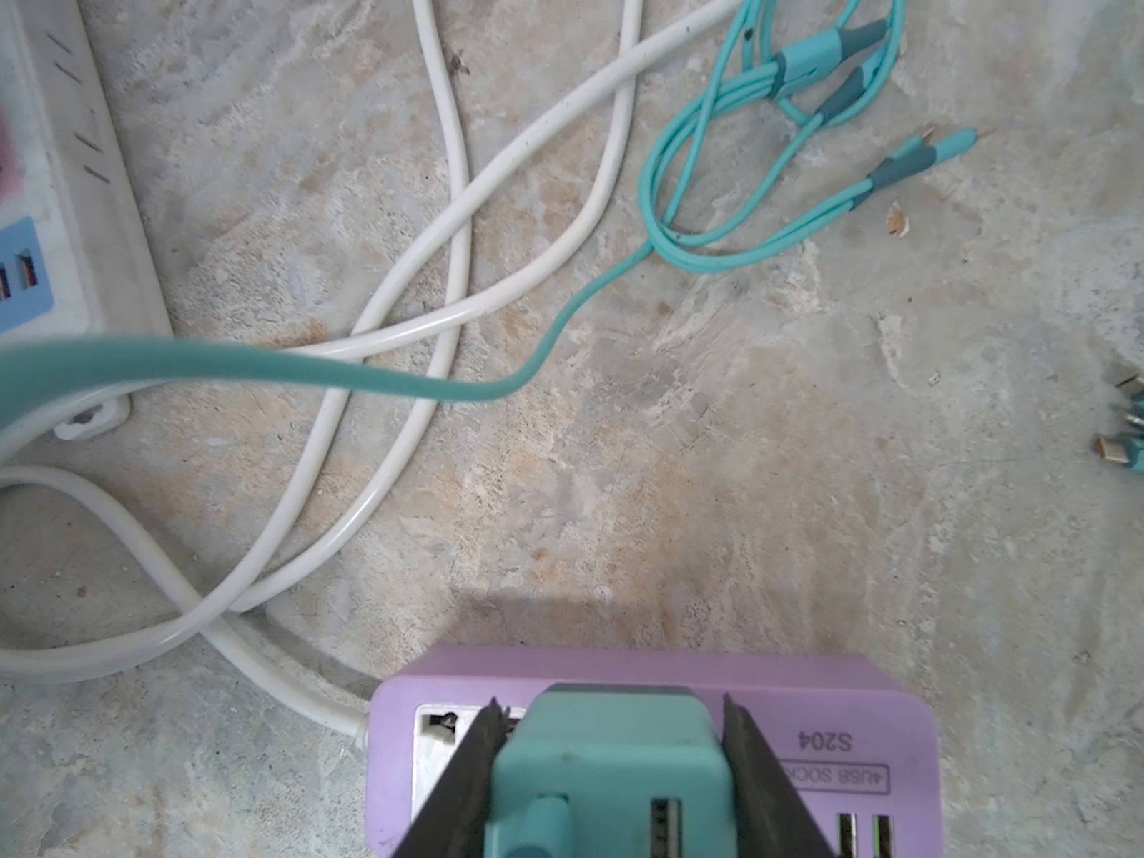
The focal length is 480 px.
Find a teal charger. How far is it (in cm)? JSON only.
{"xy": [610, 778], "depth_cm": 7.7}
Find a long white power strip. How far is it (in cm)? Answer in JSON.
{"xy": [53, 257], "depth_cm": 16.0}
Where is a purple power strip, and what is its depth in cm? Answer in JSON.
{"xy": [849, 731], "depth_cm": 13.3}
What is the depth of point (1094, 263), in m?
0.165
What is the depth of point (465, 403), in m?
0.177
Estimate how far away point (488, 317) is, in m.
0.179
